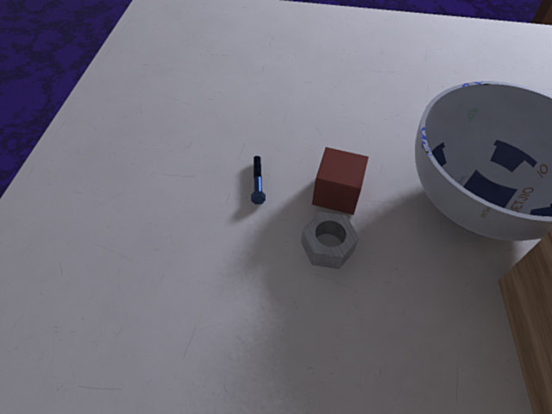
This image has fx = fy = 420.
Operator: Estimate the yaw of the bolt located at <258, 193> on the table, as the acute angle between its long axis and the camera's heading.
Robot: 4 deg
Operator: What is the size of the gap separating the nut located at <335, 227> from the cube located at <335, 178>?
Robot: 13mm
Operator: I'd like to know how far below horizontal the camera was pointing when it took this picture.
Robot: 55 deg
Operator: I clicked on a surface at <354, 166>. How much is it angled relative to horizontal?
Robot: 0 deg
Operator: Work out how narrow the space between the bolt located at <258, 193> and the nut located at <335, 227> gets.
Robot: 40mm
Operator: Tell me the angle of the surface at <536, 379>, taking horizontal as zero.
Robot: 90 deg
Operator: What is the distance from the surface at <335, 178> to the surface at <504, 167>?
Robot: 137mm
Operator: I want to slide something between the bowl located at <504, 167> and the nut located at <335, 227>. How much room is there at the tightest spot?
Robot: 52mm
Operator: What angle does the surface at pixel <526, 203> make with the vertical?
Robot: 51 deg
